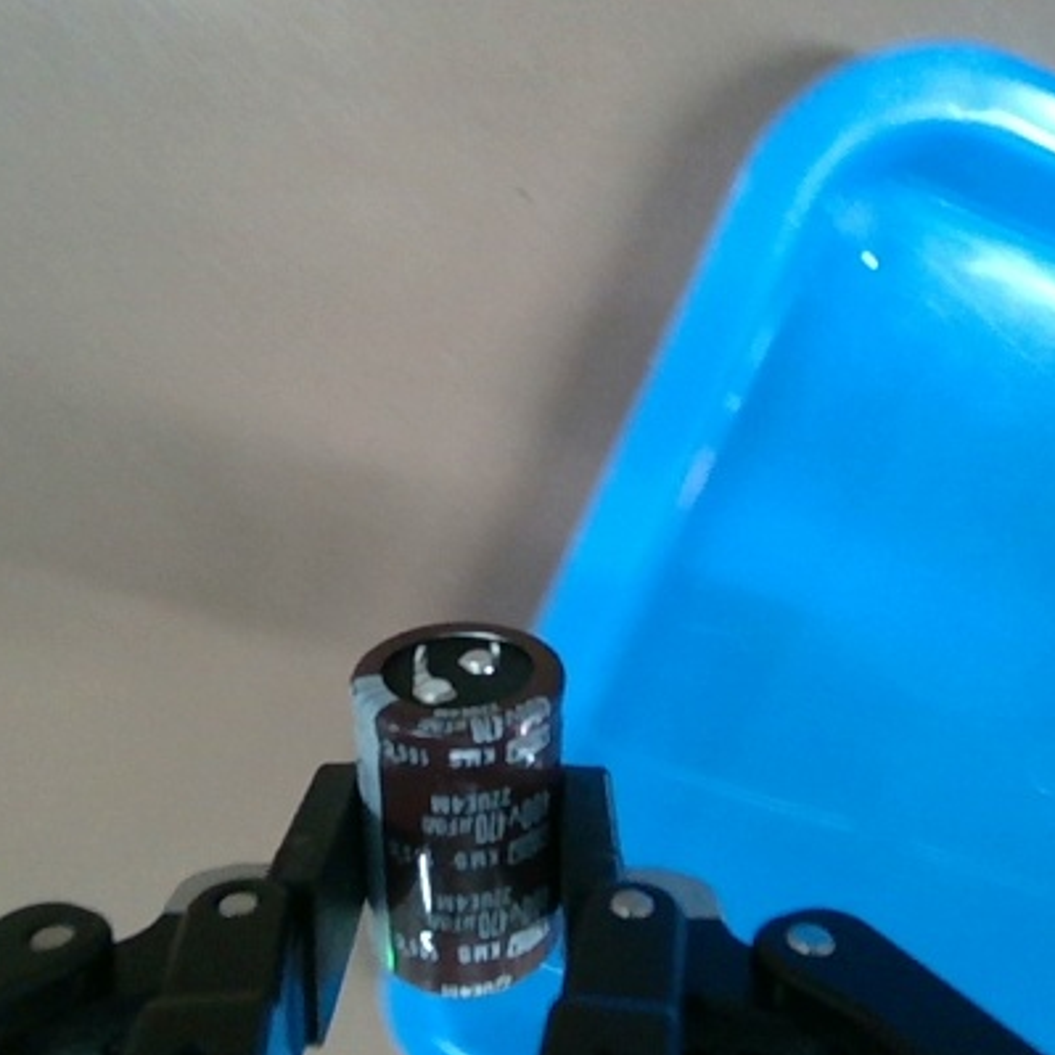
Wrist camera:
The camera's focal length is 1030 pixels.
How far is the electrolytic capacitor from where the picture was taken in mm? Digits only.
137
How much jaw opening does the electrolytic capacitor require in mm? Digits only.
27
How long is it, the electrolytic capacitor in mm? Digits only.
53
